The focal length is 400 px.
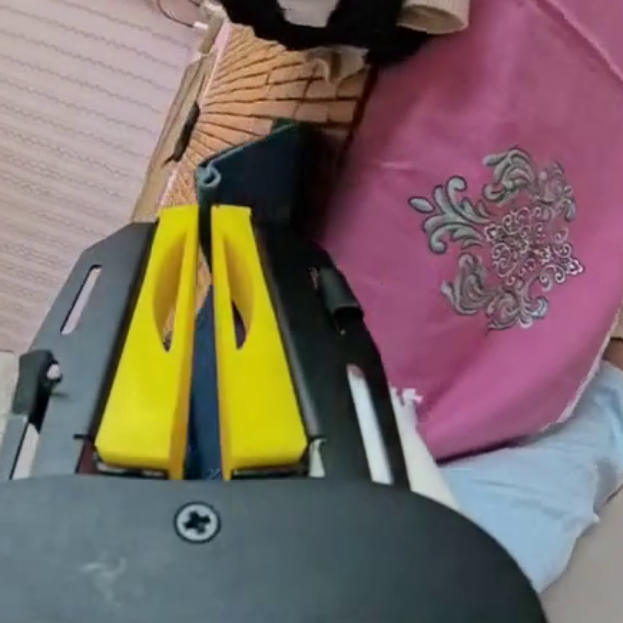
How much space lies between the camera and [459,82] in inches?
10.59

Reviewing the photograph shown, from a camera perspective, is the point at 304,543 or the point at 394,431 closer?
the point at 304,543

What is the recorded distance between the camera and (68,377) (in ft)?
0.214

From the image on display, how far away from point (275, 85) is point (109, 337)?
0.517 meters

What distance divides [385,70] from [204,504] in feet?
1.100

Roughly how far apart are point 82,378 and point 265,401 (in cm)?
3.4

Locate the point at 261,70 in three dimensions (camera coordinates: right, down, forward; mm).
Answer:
(-65, -378, 557)

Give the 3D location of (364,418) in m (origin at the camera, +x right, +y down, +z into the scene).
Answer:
(0.010, 0.020, 0.075)

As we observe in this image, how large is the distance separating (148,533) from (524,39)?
0.364 metres

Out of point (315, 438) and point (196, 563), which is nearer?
point (196, 563)

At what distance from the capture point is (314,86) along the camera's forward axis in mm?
380

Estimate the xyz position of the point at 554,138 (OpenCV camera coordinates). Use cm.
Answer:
(21.5, -12.8, 29.5)

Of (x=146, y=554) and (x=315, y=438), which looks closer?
(x=146, y=554)

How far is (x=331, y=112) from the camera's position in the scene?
34.3 centimetres

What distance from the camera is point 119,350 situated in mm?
73

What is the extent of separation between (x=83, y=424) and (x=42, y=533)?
0.070 feet

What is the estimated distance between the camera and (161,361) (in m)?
0.073

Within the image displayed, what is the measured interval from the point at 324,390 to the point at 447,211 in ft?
0.859

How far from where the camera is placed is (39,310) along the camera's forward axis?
1903mm

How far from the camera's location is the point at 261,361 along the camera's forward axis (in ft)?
0.258

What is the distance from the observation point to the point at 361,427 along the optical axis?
0.074 meters
